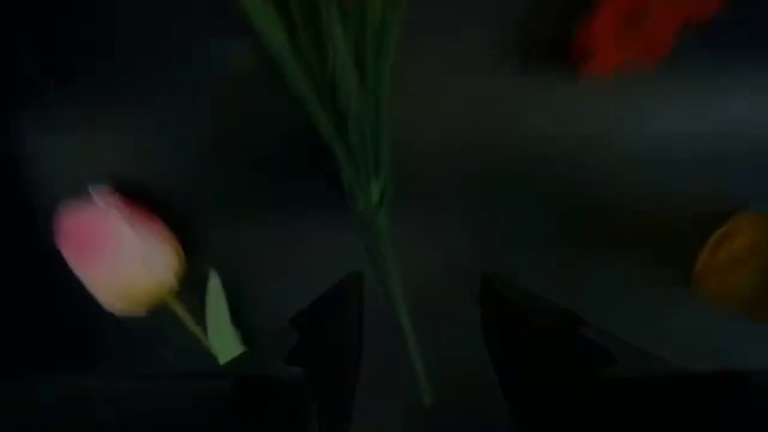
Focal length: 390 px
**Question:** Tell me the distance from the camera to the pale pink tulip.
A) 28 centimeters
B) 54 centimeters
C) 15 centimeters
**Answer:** C) 15 centimeters

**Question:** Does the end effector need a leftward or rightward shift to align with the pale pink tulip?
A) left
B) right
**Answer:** A) left

